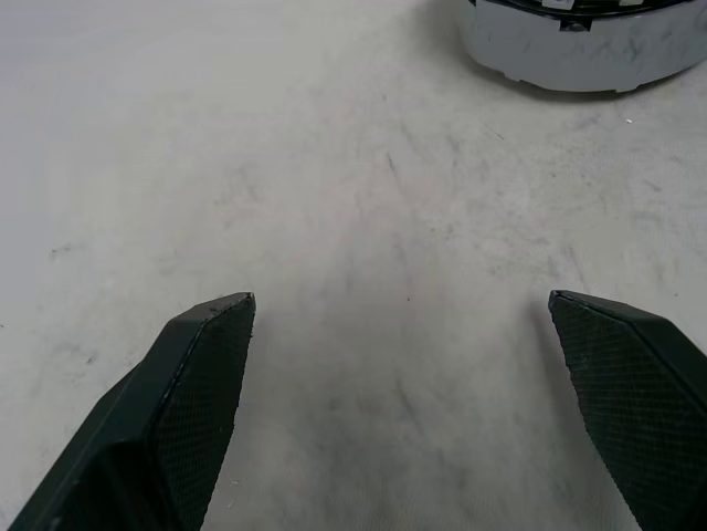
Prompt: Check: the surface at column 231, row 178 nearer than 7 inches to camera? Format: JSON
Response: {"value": true}

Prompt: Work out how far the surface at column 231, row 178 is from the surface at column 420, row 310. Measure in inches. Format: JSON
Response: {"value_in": 2.9}

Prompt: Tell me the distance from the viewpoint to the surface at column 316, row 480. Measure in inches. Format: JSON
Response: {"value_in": 3.2}

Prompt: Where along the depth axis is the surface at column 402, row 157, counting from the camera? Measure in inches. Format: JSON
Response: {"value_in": 4.9}

